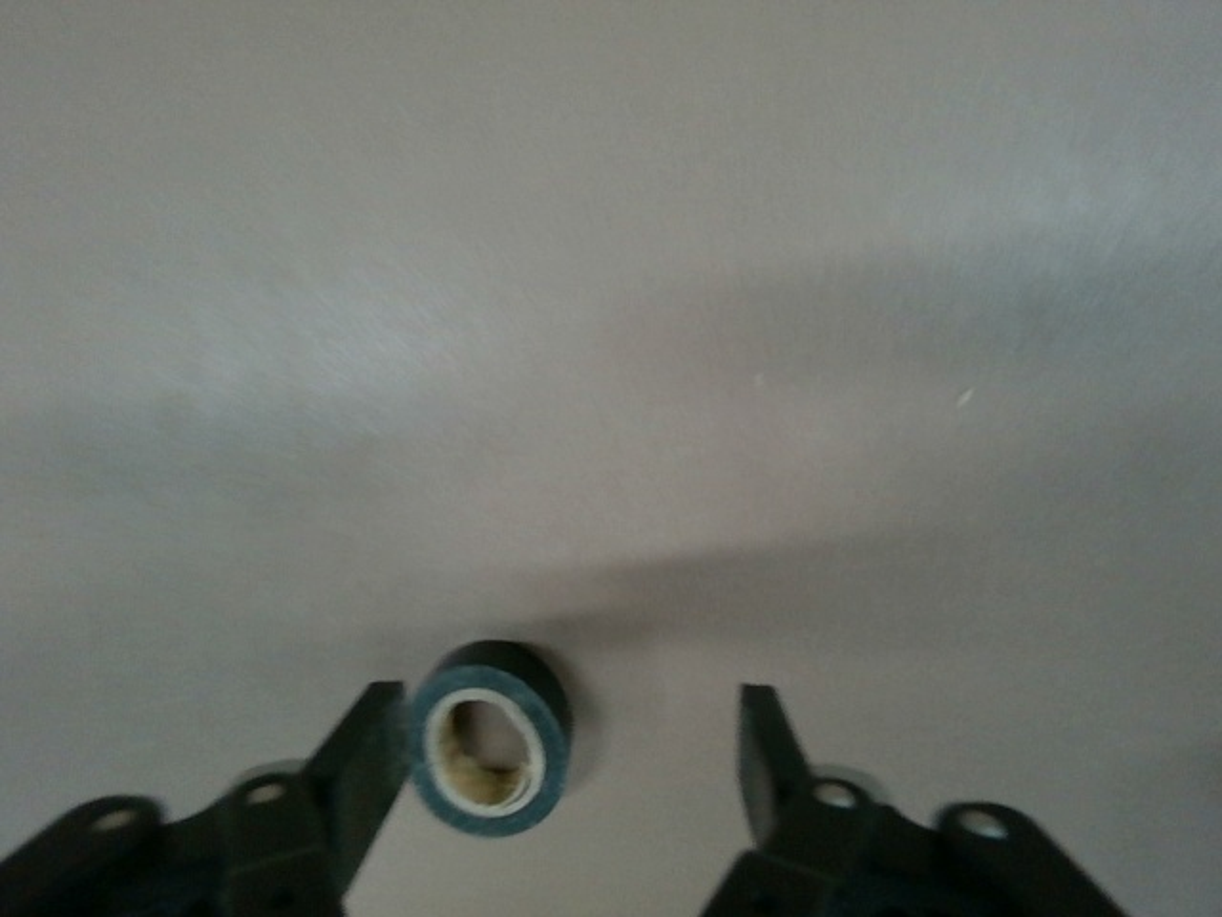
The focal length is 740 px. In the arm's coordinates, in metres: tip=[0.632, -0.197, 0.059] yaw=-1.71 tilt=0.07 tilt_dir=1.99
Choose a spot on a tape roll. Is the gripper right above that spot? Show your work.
Tape roll: pixel (491, 738)
Where the gripper would land: (596, 644)
Offset right in the image ≈ -0.033 m
Offset up in the image ≈ -0.031 m
Image right, in the arm's axes = (cos(yaw), sin(yaw)) = (cos(-1.71), sin(-1.71)) = (-0.139, -0.990)
Image up, in the arm's axes = (-sin(yaw), cos(yaw)) = (0.990, -0.139)
Move = offset right * image right + offset up * image up = -0.033 * (-0.139, -0.990) + (-0.031) * (0.990, -0.139) = (-0.026, 0.037) m
Goal = tip + move = (0.632, -0.197) + (-0.026, 0.037) = (0.606, -0.160) m
Distance to move = sqrt((-0.026)^2 + 0.037^2) = 0.045 m
Lined up (within 0.02 m)? 0.045 >= 0.02, so no
